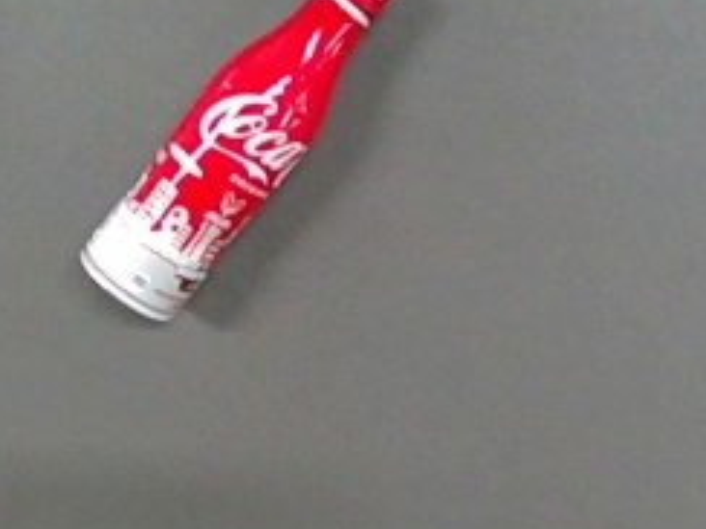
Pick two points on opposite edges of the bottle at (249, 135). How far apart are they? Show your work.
Physical size ≈ 5.0 cm
Opposite edges: (200, 97), (293, 170)
Size in pixels = √((293 - 200)² + (170 - 97)²) = 118 px
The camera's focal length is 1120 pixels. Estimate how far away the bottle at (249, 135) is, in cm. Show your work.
Depth = focal length · physical size / size in pixels = 1120 · 5.0 / 118 = 47.5 cm
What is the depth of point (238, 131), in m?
0.480
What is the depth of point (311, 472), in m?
0.564
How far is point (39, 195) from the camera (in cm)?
54.5
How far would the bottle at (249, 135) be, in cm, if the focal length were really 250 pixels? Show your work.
Depth = focal length · physical size / size in pixels = 250 · 5.0 / 118 = 10.6 cm
